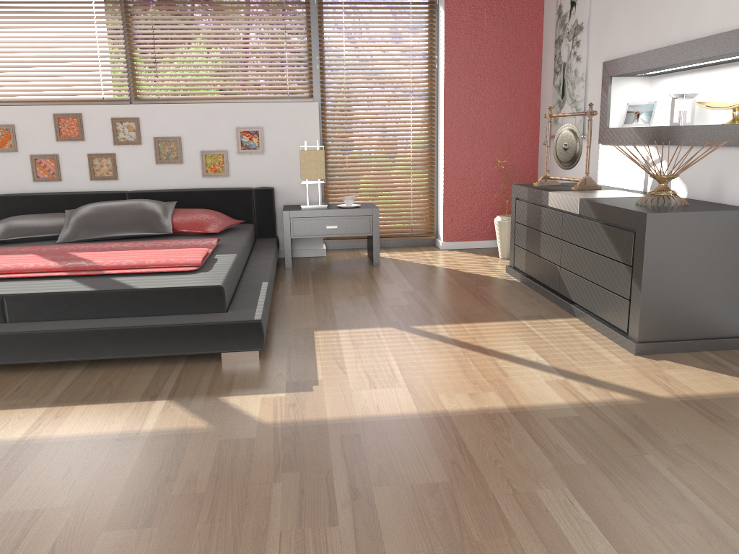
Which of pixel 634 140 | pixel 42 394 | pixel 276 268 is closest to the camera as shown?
pixel 42 394

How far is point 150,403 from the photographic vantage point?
7.65ft

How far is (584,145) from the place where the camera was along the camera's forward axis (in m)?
4.42

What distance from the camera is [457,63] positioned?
5051mm

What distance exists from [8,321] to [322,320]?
1.43m

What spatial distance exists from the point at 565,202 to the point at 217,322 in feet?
6.34

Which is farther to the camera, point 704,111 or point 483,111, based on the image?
point 483,111

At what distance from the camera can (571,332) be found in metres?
3.06

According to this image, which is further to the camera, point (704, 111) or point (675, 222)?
point (704, 111)

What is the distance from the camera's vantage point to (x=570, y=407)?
223 cm

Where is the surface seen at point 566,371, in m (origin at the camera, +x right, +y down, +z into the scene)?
(0.79, 0.38, 2.57)

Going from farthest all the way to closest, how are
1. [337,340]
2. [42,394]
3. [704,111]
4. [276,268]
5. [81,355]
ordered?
1. [276,268]
2. [704,111]
3. [337,340]
4. [81,355]
5. [42,394]

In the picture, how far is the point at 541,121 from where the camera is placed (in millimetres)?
5186

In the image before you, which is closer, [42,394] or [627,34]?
[42,394]

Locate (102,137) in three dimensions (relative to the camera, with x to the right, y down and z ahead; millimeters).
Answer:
(-1991, -1043, 4779)

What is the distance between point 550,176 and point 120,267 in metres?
2.63

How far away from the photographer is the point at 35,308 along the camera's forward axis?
2.73 m

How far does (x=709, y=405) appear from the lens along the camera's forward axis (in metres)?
2.22

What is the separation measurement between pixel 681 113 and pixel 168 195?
3.44 m

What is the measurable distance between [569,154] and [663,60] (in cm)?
72

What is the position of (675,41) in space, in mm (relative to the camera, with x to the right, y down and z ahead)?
(1591, -1224, 3324)

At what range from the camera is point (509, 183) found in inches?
192

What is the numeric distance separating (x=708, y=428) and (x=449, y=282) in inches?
87.3
